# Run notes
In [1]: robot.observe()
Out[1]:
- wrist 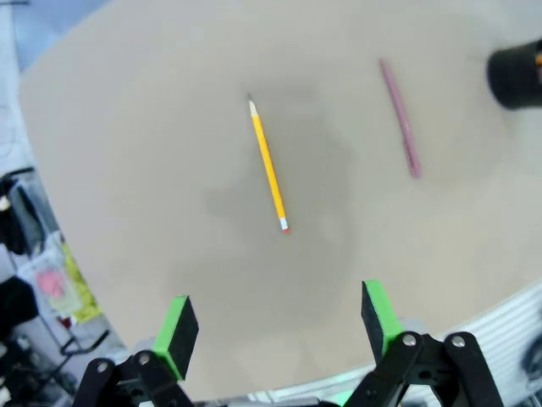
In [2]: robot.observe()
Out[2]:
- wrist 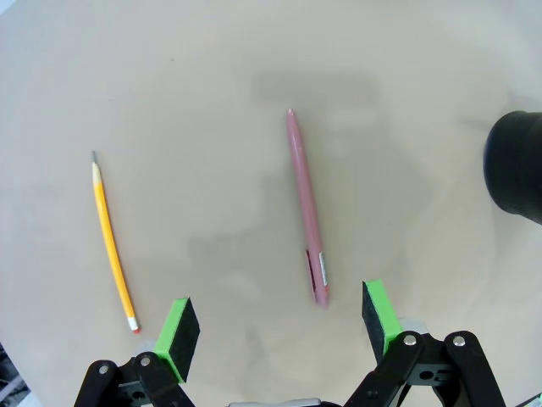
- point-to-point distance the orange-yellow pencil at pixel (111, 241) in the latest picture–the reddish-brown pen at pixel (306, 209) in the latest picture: 15.7cm
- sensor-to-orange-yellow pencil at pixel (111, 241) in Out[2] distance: 22.6cm
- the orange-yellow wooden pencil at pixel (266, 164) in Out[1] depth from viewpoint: 33.4cm
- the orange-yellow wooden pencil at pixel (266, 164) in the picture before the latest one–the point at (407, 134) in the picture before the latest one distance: 16.4cm
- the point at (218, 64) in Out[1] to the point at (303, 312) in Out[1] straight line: 32.1cm
